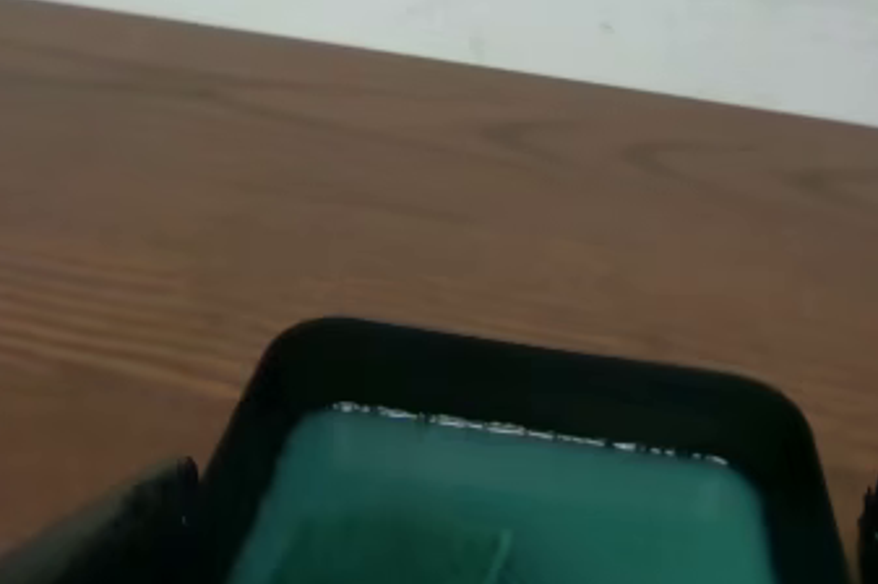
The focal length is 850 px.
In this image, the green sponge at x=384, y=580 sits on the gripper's left.
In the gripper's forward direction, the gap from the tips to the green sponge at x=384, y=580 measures 10.2 cm.
